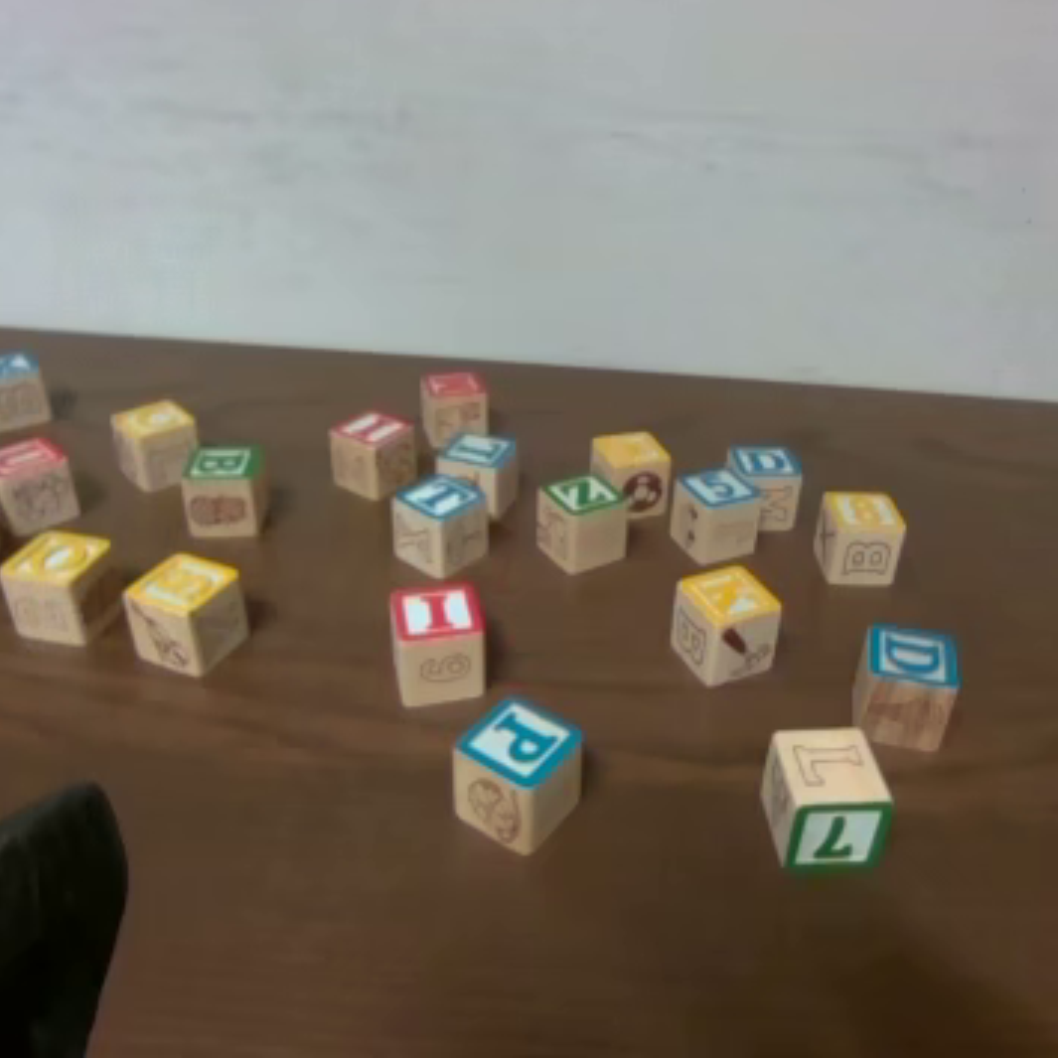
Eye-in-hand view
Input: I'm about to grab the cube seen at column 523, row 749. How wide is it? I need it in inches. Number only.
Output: 1.6
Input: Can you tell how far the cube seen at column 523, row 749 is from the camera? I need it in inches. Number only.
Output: 11.5
